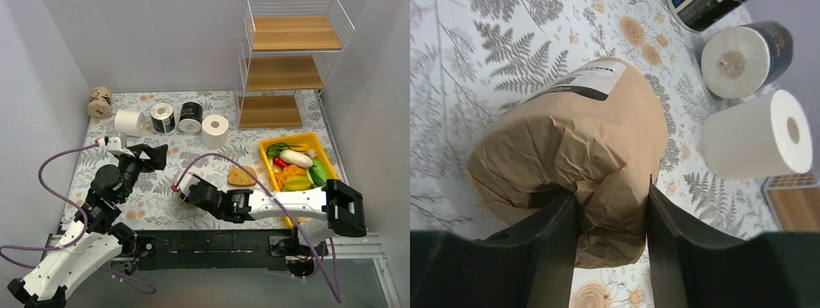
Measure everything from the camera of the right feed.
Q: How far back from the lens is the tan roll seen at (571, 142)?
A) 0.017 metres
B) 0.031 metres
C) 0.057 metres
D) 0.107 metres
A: D
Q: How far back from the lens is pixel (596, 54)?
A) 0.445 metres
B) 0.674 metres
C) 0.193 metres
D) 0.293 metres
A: D
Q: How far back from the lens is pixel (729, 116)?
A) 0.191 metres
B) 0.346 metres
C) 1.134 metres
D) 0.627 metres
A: B
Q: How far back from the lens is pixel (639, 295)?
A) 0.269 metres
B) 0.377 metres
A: A
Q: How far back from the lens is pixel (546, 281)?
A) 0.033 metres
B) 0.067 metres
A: B
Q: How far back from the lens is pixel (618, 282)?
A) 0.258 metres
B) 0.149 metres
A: A
